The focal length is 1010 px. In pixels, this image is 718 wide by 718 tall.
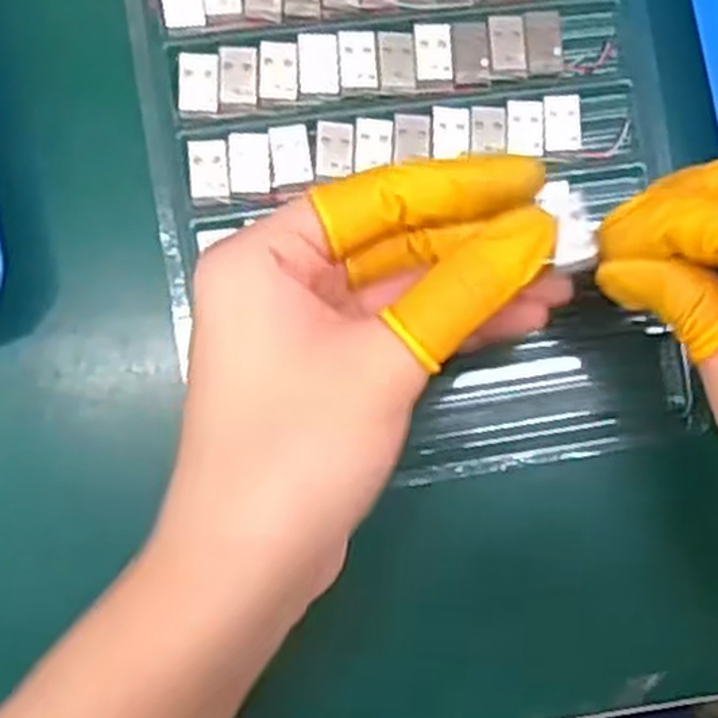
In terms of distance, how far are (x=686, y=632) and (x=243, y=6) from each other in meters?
0.25

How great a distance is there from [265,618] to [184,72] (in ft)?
0.59

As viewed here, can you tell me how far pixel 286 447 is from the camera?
235 millimetres

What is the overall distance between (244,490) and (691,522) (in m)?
0.17

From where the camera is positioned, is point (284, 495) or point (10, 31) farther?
point (10, 31)

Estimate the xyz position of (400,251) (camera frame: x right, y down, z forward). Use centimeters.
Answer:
(1.3, -2.9, 27.9)

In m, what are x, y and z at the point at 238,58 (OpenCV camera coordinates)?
(-0.036, -0.095, 0.339)

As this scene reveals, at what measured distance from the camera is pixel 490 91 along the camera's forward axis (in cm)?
33.3

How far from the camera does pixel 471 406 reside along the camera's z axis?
0.34 m

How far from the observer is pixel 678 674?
324 millimetres

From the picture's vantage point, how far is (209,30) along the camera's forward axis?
341 millimetres

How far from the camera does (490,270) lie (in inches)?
9.67

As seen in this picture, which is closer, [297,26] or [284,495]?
[284,495]

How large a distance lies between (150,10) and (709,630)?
27.2 cm

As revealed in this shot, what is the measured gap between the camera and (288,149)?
1.105ft

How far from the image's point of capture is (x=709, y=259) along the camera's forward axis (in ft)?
0.76

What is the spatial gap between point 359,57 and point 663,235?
13.7cm

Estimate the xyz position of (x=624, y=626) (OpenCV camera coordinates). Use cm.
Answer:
(8.9, 9.0, 32.8)

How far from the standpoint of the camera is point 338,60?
336 mm

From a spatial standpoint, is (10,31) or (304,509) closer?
(304,509)

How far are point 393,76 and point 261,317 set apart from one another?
12.3 cm
